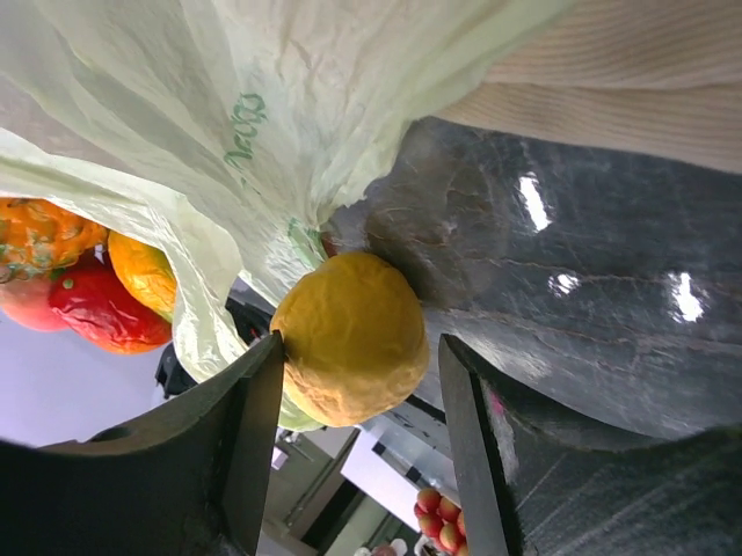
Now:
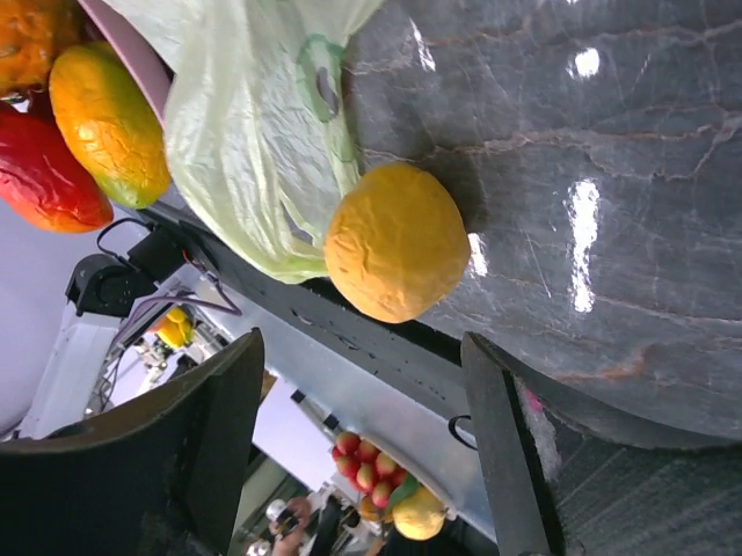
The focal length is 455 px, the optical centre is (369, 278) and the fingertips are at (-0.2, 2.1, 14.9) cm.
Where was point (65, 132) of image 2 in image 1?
[124, 282]
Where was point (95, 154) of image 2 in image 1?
[149, 297]
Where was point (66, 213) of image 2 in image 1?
[135, 341]
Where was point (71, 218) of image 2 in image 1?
[139, 343]
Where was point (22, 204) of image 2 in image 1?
[100, 341]
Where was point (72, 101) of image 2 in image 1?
[125, 260]
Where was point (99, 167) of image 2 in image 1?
[154, 305]
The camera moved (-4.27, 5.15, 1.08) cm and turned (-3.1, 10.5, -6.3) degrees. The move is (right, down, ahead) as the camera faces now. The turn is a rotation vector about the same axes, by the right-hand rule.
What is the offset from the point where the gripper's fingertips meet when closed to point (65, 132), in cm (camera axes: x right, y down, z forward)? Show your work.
In image 1: (124, 282)
Lens distortion: small
Corrected for the turn = (124, 282) rotated by (3.1, -10.5, 6.3) degrees = (5, 221)
Parallax in y = 221 − 132 = 89 px
Pixels from centre = 221 − 278 = -57 px
Depth = (focal length × move down − pixels from centre × move ahead) / parallax = (455 × 5.15 − (-57) × 1.08) / 89 = (2343.25 − (-61.56)) / 89 = 2404.81 / 89 = 27.0 cm
Right of the camera ≈ -18.3 cm
Down from the camera ≈ -8.8 cm
From the fingertips = (right, down, depth) − fingertips = (-18.3, -8.8, 27.0) − (-0.2, 2.1, 14.9) = (-18.1, -10.9, 12.1) cm
Between the fingers? no
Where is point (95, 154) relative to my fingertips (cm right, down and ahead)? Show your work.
In image 1: (149, 297)
Lens distortion: small
Corrected for the turn = (149, 297) rotated by (3.1, -10.5, 6.3) degrees = (35, 241)
Parallax in y = 241 − 154 = 87 px
Pixels from centre = 241 − 278 = -37 px
Depth = (focal length × move down − pixels from centre × move ahead) / parallax = (455 × 5.15 − (-37) × 1.08) / 87 = (2343.25 − (-39.96)) / 87 = 2383.21 / 87 = 27.4 cm
Right of the camera ≈ -16.7 cm
Down from the camera ≈ -7.6 cm
From the fingertips = (right, down, depth) − fingertips = (-16.7, -7.6, 27.4) − (-0.2, 2.1, 14.9) = (-16.5, -9.7, 12.5) cm
Between the fingers? no
